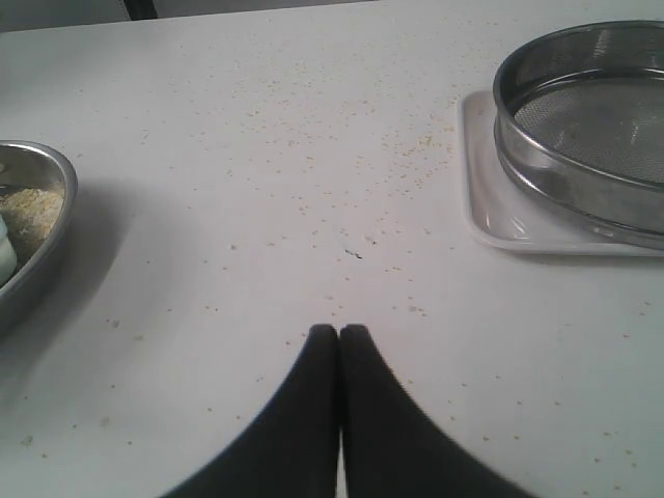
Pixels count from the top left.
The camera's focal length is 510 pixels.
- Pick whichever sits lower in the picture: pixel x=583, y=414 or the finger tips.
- In the picture, pixel x=583, y=414 appears lower than the finger tips.
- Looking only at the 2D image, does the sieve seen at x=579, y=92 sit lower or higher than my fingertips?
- In the 2D image, the sieve seen at x=579, y=92 appears higher than the fingertips.
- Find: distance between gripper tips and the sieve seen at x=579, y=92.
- 37.7 cm.
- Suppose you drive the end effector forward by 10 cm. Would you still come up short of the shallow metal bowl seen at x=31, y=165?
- Yes.
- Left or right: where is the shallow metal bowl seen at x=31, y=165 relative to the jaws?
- I'm going with left.
